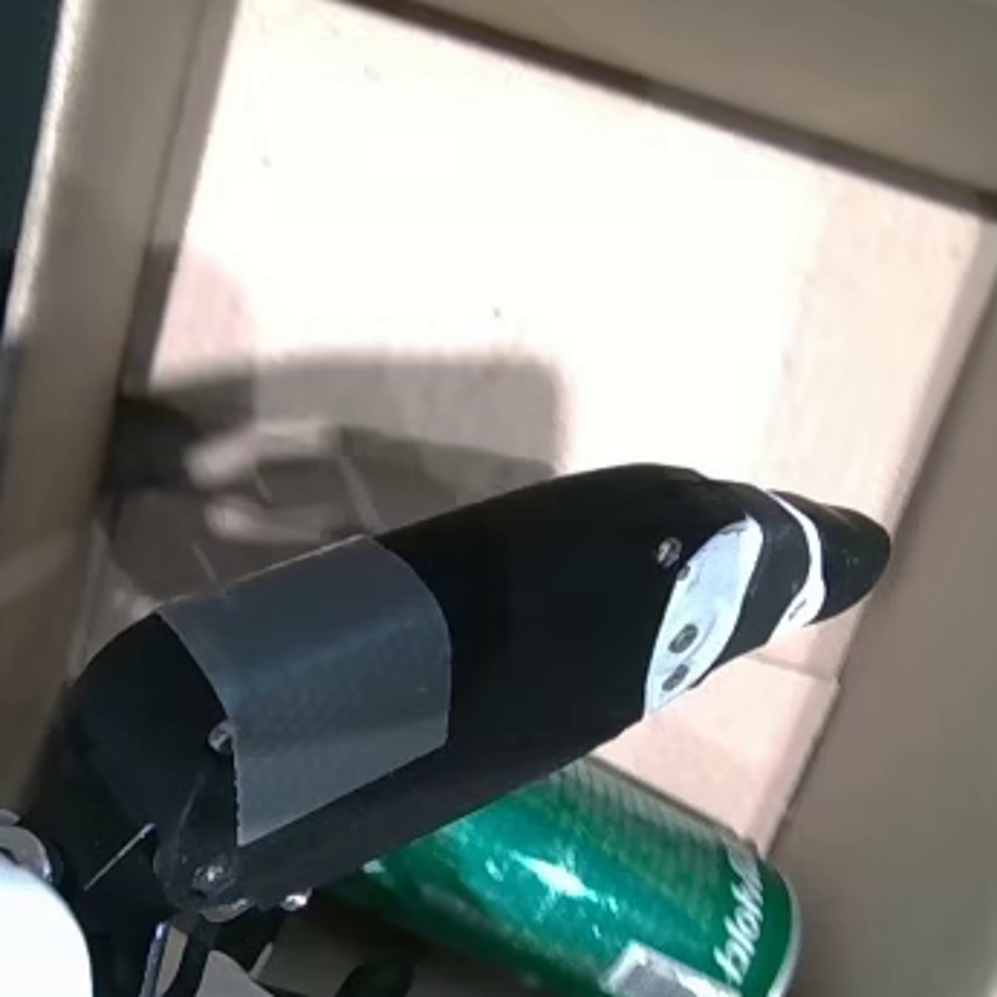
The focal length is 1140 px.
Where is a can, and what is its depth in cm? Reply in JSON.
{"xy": [611, 885], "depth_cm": 23.9}
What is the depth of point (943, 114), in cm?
21.2
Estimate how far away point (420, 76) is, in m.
0.238
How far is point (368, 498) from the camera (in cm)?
26.5
